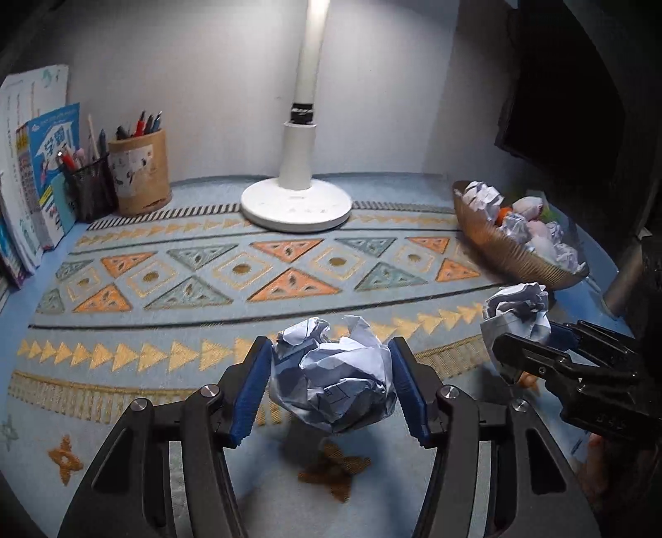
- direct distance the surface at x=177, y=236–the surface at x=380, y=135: 378 mm
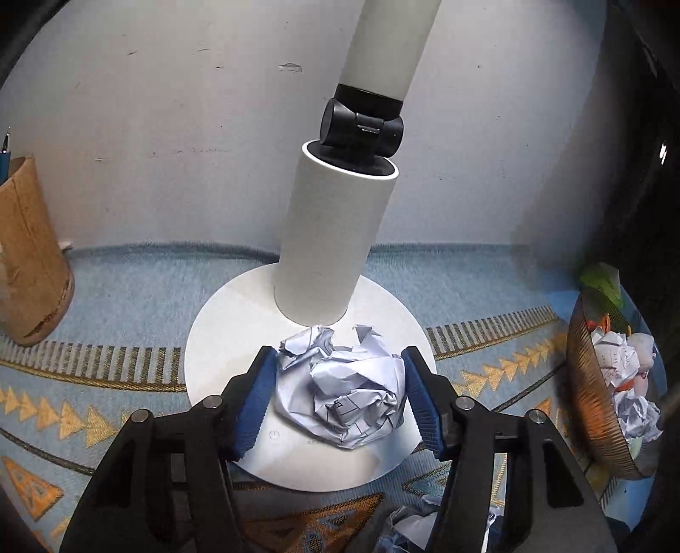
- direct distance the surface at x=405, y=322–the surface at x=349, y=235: 93 mm
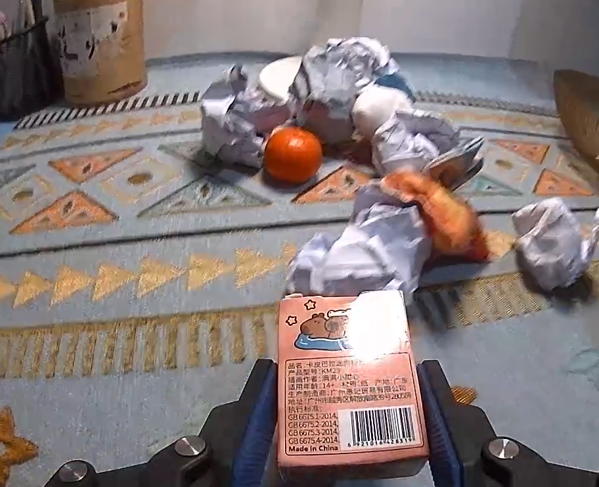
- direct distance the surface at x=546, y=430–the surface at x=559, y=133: 387 mm
